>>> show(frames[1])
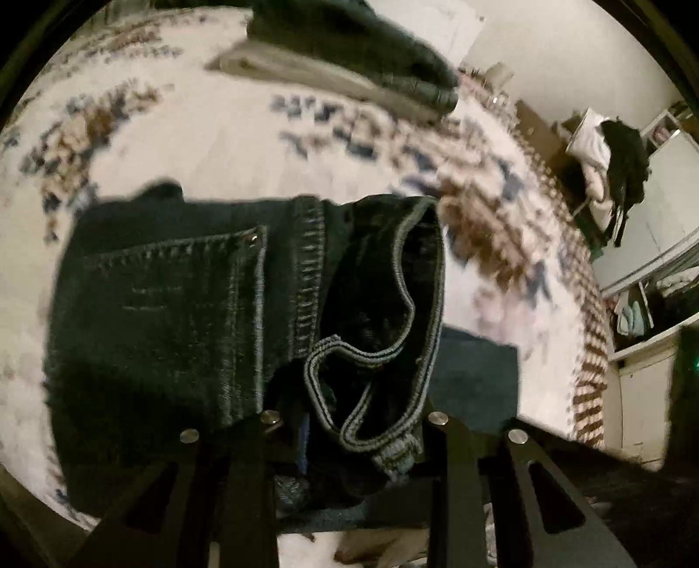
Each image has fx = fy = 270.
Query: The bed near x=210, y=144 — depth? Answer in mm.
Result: 170
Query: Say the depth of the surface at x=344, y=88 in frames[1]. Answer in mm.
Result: 270
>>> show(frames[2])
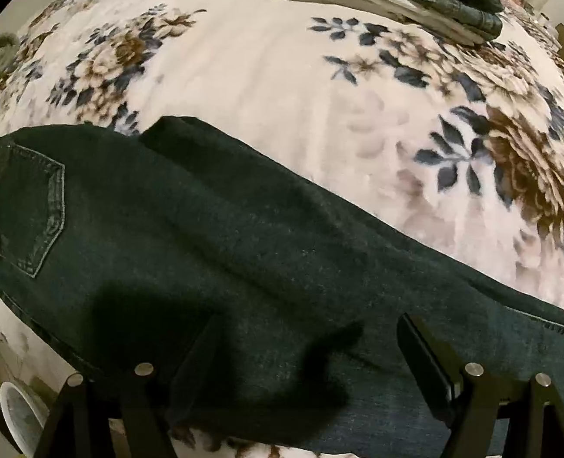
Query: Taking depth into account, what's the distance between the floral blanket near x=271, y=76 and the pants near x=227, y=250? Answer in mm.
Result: 141
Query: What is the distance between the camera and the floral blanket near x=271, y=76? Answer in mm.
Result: 187
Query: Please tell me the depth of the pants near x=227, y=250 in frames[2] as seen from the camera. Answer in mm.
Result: 144
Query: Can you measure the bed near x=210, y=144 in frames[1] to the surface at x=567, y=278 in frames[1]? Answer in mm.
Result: 479
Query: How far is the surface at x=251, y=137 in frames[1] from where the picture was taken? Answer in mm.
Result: 187
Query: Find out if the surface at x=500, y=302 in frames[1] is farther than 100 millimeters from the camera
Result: yes
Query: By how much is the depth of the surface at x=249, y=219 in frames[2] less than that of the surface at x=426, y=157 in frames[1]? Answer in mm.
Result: 117
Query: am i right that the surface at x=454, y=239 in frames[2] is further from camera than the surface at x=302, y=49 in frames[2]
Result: no
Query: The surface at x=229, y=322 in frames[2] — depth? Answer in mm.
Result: 138
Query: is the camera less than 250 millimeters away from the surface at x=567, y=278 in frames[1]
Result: no
